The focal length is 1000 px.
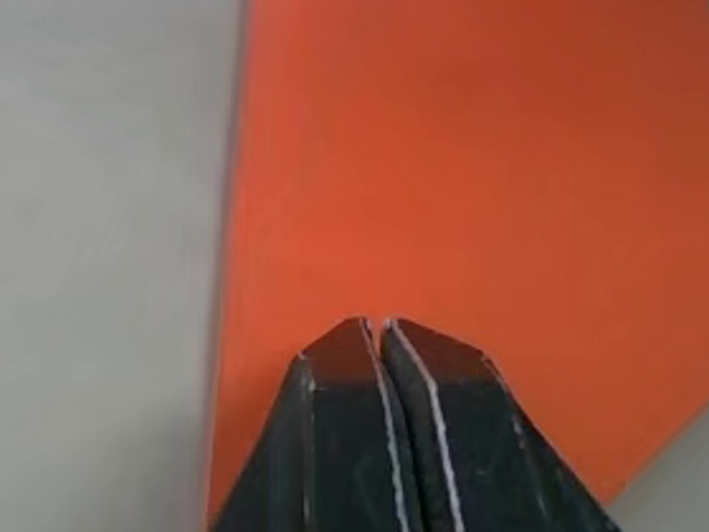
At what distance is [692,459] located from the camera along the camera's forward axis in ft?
0.358

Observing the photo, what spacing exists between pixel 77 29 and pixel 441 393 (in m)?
0.085

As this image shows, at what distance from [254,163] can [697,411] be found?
0.056 meters

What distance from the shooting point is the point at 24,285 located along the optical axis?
0.107 metres

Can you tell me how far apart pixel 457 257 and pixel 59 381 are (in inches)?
1.77

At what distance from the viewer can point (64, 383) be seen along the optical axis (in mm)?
101

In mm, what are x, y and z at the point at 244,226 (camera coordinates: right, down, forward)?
(-12, -4, 111)

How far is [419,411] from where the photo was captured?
0.241 feet

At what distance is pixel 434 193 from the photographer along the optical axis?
4.63 inches

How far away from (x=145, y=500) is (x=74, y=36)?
0.068m

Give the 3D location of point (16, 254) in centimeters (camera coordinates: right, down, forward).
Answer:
(-3.8, -0.1, 10.9)

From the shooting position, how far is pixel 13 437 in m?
0.096

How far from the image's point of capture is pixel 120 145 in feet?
0.403

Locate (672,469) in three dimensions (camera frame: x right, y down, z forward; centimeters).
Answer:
(3.3, 2.2, 10.6)

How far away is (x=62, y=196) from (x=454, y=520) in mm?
70

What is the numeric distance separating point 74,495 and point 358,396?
0.115 feet

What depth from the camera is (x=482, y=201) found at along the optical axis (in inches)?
4.65

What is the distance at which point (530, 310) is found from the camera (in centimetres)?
10.9
